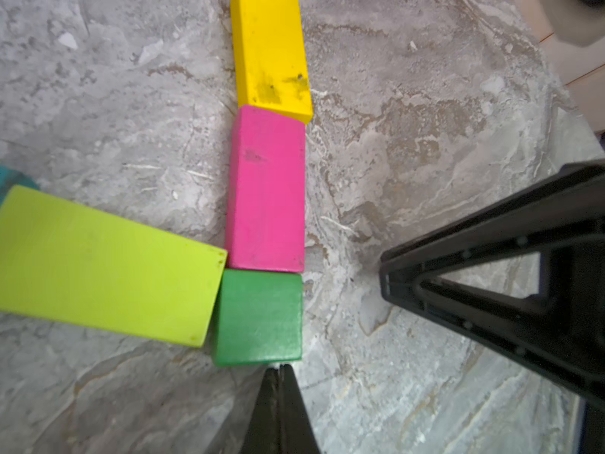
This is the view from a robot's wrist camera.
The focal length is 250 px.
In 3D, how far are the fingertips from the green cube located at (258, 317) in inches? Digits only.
1.1

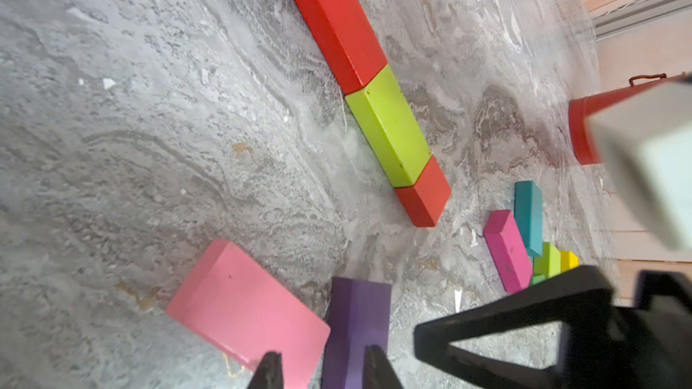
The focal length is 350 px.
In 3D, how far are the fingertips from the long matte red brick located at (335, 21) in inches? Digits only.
5.4

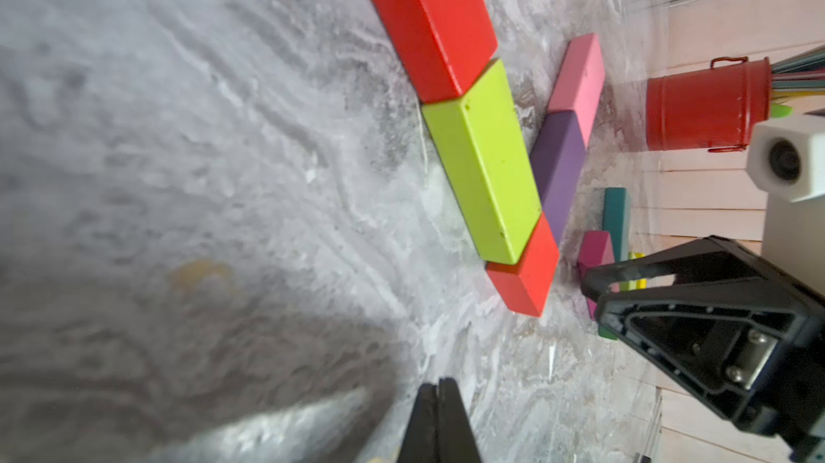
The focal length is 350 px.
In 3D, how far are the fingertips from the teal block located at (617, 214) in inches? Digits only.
8.9

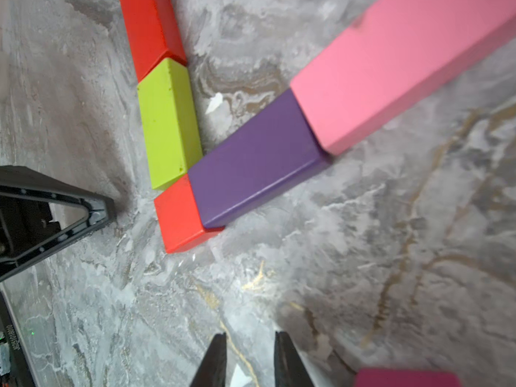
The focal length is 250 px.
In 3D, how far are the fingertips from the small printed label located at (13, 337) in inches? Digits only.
15.7

